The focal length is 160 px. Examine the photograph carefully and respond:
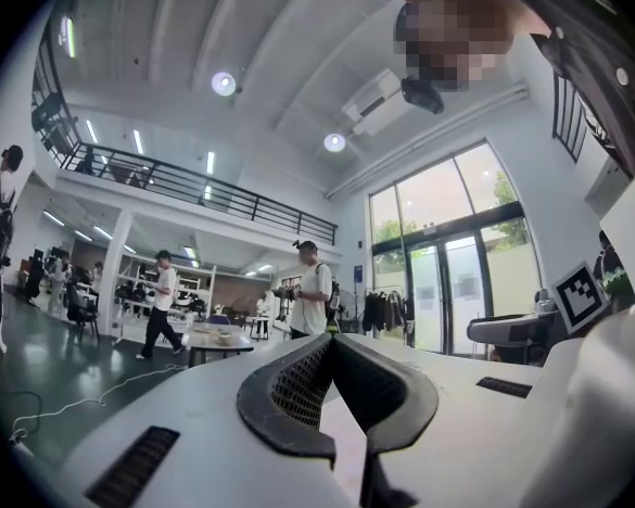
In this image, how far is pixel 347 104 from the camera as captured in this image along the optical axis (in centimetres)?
281.9

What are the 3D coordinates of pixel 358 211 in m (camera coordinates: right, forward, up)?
(1.211, 4.656, 1.273)

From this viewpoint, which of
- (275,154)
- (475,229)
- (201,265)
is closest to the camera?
(475,229)

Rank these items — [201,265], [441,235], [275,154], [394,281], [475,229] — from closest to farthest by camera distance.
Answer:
1. [475,229]
2. [441,235]
3. [394,281]
4. [275,154]
5. [201,265]

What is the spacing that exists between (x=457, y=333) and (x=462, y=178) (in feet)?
10.199

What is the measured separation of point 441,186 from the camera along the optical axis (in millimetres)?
2964

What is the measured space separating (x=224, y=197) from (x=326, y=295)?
3.376 metres

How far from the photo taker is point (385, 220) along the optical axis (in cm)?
411.0

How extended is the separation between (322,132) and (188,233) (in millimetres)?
4595

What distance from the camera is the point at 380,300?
10.532 feet

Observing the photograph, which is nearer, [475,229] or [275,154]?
[475,229]

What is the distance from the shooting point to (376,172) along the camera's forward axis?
398.2 cm

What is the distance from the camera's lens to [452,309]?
7.801ft

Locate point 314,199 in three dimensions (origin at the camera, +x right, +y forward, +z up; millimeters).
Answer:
(-110, 5008, 1727)

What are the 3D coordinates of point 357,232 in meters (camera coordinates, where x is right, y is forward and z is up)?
(1.129, 4.501, 0.600)

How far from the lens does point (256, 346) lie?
12.343ft

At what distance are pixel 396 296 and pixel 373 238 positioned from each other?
1.814 m

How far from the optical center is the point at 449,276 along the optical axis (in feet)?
8.415

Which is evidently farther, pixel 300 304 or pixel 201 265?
pixel 201 265

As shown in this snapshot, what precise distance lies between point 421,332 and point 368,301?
4.253 feet

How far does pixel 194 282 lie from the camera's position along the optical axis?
587.7 cm

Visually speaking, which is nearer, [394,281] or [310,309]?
[310,309]

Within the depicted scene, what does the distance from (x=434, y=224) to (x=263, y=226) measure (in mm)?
3735
